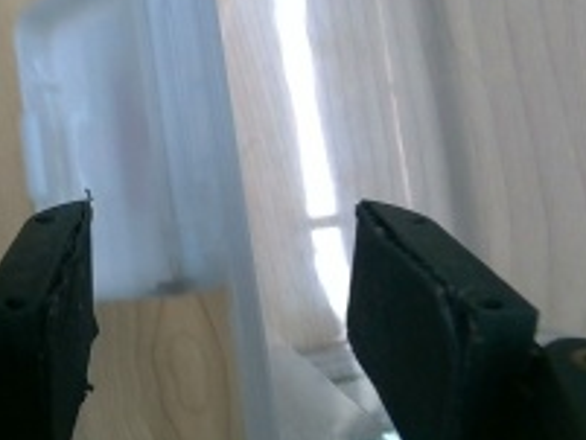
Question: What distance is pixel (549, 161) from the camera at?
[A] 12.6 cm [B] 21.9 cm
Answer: B

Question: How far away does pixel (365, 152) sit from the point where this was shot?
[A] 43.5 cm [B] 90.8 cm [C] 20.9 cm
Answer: C

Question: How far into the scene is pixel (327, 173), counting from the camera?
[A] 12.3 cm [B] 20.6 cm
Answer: B

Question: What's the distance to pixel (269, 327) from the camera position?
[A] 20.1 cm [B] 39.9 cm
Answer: A

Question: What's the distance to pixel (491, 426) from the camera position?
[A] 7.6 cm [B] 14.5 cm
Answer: A

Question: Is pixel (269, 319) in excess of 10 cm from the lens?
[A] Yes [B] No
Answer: A

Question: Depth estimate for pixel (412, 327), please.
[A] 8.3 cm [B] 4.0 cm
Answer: A

